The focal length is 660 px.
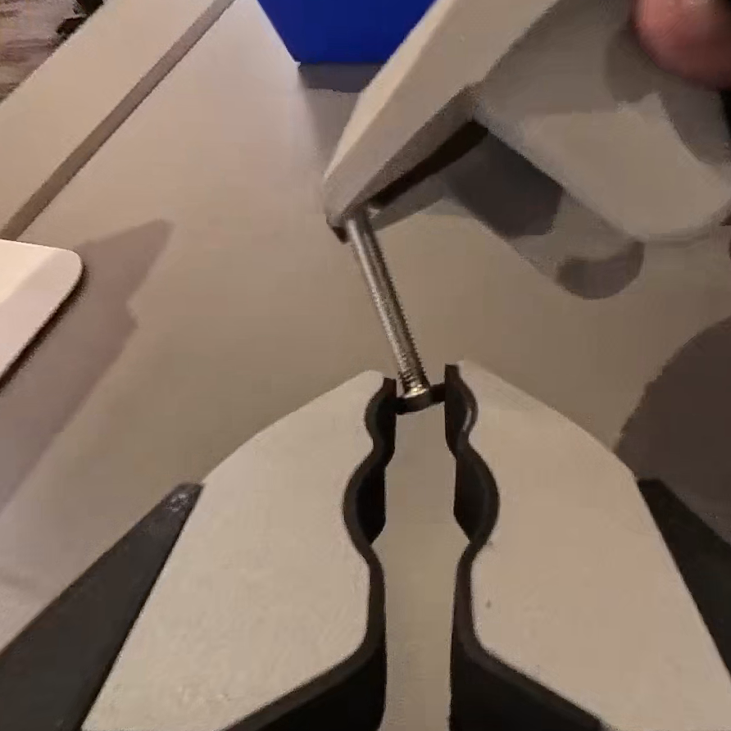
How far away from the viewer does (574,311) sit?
0.837 feet

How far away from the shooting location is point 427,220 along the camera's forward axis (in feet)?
1.052

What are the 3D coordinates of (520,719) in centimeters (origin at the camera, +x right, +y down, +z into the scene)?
(1.6, 3.7, 6.3)

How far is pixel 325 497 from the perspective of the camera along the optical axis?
0.092m

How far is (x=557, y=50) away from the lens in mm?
114

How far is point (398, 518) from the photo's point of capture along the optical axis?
9.06 inches

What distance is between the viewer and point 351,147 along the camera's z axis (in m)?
0.123

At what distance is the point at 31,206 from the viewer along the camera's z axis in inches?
18.96

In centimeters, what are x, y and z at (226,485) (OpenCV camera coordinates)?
(-1.9, 1.8, 9.5)

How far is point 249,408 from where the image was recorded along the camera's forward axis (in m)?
0.291

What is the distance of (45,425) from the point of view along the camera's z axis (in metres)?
0.335
